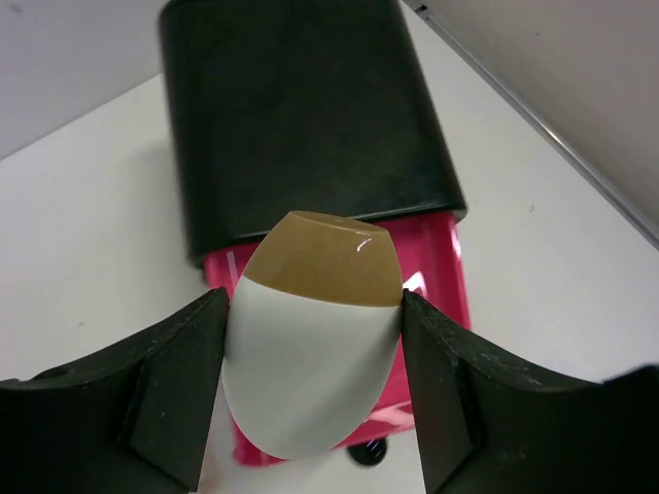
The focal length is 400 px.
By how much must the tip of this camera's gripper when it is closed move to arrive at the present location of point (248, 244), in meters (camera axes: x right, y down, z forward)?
(-0.043, -0.020, 0.089)

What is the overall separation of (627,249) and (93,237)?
609 millimetres

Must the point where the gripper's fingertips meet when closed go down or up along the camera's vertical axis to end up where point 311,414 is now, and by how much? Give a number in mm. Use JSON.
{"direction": "down", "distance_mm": 38}

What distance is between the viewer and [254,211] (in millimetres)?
241

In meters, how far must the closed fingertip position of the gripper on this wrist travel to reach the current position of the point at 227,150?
0.142

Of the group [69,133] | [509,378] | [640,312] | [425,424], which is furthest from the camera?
[640,312]

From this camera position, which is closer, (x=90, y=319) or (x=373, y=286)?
(x=373, y=286)

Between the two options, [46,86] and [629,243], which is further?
[629,243]

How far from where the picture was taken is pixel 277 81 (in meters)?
0.271

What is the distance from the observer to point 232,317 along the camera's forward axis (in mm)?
135

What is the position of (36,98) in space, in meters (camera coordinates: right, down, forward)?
(-0.288, -0.145, 0.388)

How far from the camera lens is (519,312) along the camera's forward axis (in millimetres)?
445

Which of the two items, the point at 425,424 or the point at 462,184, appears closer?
the point at 425,424

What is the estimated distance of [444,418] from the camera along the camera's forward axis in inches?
3.54

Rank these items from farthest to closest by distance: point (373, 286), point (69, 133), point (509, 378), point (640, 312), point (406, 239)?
point (640, 312)
point (69, 133)
point (406, 239)
point (373, 286)
point (509, 378)

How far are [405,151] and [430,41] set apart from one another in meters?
0.360

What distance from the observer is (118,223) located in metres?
0.410

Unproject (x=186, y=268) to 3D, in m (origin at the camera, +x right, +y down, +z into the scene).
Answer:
(-0.148, 0.021, 0.406)

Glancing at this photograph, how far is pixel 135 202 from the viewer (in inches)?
16.48

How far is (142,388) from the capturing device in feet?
0.262

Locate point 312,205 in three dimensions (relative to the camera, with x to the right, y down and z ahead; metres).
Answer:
(-0.013, -0.026, 0.247)

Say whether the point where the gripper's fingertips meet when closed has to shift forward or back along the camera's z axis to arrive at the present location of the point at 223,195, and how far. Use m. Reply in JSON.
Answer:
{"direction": "forward", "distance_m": 0.093}

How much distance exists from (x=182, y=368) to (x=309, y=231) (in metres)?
0.057

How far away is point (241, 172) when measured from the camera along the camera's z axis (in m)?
0.247

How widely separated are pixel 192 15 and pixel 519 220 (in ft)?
1.314

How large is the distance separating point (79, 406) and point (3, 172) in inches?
18.47

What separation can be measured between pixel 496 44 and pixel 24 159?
1.940ft
